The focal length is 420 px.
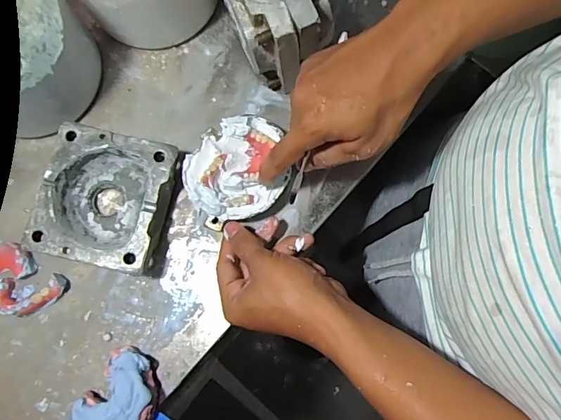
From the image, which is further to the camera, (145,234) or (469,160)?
(145,234)

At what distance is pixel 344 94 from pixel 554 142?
13.8 cm

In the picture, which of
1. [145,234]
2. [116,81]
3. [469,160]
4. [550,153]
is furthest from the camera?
[116,81]

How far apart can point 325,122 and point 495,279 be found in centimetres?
15.6

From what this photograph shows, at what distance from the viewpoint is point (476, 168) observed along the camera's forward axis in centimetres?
28.8

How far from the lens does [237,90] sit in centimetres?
45.7

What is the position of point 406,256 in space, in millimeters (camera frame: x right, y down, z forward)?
(124, 46, 418)

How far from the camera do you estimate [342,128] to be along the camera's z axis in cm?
31.5

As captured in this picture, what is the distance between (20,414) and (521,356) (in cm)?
43.0

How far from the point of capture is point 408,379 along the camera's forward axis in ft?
0.981

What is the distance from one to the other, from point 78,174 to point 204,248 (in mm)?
144

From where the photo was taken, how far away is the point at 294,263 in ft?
1.151

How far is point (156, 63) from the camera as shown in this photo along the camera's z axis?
0.462m

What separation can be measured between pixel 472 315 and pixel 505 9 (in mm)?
216

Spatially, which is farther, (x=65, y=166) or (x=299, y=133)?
(x=65, y=166)

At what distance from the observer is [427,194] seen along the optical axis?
402 mm

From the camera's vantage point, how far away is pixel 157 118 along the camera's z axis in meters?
0.456

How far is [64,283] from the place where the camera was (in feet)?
1.364

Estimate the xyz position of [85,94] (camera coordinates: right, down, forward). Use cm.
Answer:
(-20.3, -12.1, 44.3)

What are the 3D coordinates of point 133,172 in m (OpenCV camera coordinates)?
(-0.149, -0.038, 0.432)

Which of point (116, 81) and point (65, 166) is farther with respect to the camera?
point (116, 81)

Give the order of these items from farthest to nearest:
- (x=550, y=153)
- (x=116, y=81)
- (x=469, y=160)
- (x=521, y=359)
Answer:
1. (x=116, y=81)
2. (x=469, y=160)
3. (x=521, y=359)
4. (x=550, y=153)

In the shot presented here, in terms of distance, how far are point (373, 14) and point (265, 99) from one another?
15.3cm
